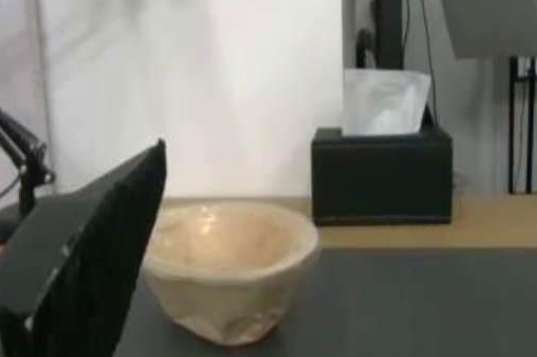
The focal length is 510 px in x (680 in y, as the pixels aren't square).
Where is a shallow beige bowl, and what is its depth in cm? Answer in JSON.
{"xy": [212, 293], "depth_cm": 41.0}
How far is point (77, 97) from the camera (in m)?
0.922
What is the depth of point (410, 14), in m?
2.850
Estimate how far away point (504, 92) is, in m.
2.846
